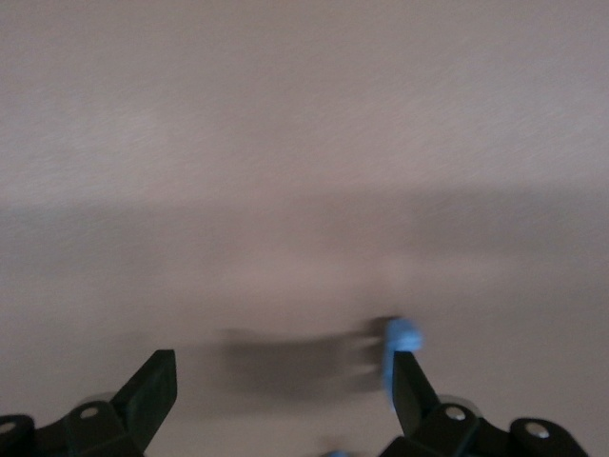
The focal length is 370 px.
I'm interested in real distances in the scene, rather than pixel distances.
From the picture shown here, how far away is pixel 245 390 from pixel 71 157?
0.433 feet

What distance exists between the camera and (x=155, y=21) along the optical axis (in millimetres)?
153

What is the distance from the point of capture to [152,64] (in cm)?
15.6

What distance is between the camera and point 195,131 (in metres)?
0.16

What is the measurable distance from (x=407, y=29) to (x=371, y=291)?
115 mm

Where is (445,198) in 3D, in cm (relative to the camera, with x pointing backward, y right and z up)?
(-16.6, 6.2, 1.5)

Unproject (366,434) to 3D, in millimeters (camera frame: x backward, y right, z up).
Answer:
(-180, 29, -99)

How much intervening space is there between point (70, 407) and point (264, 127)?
0.16 metres

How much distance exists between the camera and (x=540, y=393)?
0.588 feet

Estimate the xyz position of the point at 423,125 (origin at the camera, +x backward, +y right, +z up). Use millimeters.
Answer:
(-161, 51, 47)

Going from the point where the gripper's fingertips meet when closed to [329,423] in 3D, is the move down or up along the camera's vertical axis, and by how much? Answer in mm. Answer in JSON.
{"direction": "down", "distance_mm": 31}

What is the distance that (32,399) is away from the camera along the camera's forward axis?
0.17 meters

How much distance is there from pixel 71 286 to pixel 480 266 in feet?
0.62

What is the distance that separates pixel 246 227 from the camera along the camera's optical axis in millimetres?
166

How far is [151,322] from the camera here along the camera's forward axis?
0.17 m

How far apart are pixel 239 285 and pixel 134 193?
0.203ft

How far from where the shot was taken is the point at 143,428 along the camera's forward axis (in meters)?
0.12

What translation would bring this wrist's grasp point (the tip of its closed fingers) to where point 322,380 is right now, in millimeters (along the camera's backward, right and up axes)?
(-12, 17, -8)

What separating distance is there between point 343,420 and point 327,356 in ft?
0.11

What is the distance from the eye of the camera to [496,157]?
16.4 cm

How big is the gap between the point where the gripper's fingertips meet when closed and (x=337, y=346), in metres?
0.03

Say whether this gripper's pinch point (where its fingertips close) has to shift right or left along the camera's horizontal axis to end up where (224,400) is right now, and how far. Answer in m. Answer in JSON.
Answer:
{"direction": "left", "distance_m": 0.030}
